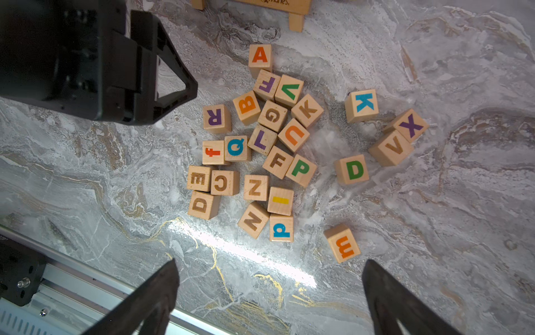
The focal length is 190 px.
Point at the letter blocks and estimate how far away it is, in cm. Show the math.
Location: (272, 115)
Edge pixels: (261, 110), (284, 122)
Apparent size = √((284 − 261)² + (122 − 110)²) = 26 px
Physical size ≈ 3.2 cm
Depth = focal length × physical size ÷ apparent size = 190 × 3.2 ÷ 26 = 23.4 cm
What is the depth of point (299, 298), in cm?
25.1
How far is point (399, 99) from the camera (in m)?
0.26
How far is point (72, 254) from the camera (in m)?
0.29
